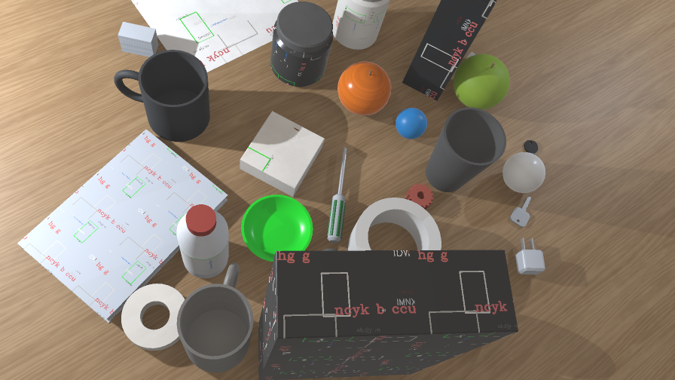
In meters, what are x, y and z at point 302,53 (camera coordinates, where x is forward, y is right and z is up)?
(0.764, -0.045, 0.174)

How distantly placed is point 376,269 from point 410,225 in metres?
0.33

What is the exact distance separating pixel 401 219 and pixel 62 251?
1.327ft

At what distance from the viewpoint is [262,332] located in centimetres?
60.2

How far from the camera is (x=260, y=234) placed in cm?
73.8

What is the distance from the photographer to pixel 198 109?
2.379 ft

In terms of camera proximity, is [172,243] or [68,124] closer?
[172,243]

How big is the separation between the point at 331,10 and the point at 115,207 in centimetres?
43.1

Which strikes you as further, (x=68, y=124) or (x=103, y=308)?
(x=68, y=124)

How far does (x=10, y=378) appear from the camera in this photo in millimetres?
634

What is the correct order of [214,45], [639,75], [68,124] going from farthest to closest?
[639,75] → [214,45] → [68,124]

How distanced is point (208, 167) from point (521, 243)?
0.42 meters

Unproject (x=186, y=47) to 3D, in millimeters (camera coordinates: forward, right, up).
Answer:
(830, -210, 198)

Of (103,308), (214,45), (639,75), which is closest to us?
(103,308)

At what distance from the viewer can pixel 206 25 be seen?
2.789 ft

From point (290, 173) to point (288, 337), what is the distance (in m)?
0.36

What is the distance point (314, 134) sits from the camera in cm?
77.6

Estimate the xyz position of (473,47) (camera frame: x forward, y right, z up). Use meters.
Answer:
(0.914, 0.209, 0.218)

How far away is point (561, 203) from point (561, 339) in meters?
0.19

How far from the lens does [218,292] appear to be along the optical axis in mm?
619

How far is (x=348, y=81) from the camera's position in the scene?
0.78 m

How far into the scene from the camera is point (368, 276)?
438mm
